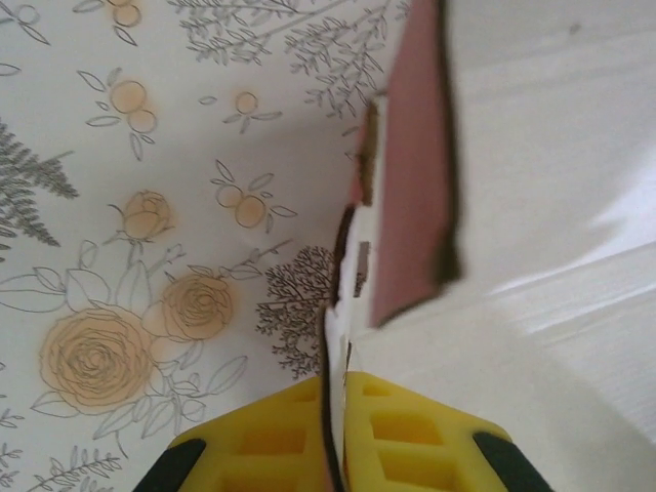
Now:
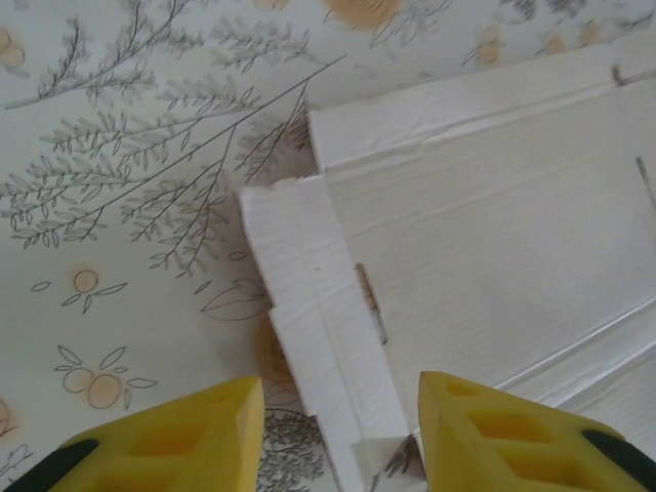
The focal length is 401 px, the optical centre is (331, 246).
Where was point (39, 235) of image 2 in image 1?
[211, 50]
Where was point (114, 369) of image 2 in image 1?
[261, 193]
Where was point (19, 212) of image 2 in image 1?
[197, 25]
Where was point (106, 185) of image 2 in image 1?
[274, 11]
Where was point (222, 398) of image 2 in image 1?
on the gripper
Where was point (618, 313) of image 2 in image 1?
out of view
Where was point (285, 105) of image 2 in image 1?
out of view
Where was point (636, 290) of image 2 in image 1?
out of view
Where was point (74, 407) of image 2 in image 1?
[223, 220]
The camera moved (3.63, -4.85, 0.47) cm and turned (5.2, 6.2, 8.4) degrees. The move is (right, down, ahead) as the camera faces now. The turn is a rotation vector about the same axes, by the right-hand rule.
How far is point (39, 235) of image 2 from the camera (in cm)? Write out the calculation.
Same point in image 1: (211, 50)
Lens distortion: small
With the camera's turn undone = (211, 50) rotated by (-5.2, -6.2, -8.4) degrees = (142, 109)
Shift in y = 109 - 235 = -126 px
Pixels from centre = 109 - 246 = -137 px
Depth = (focal length * move down - pixels from centre * move ahead) / shift = (401 * (-4.85) - (-137) * 0.47) / (-126) = (-1944.85 - (-64.39)) / (-126) = -1880.46 / (-126) = 14.9 cm
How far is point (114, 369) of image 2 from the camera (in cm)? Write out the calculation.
Same point in image 1: (261, 193)
Lens distortion: small
With the camera's turn undone = (261, 193) rotated by (-5.2, -6.2, -8.4) degrees = (211, 243)
Shift in y = 243 - 369 = -126 px
Pixels from centre = 243 - 246 = -3 px
Depth = (focal length * move down - pixels from centre * move ahead) / shift = (401 * (-4.85) - (-3) * 0.47) / (-126) = (-1944.85 - (-1.41)) / (-126) = -1943.44 / (-126) = 15.4 cm
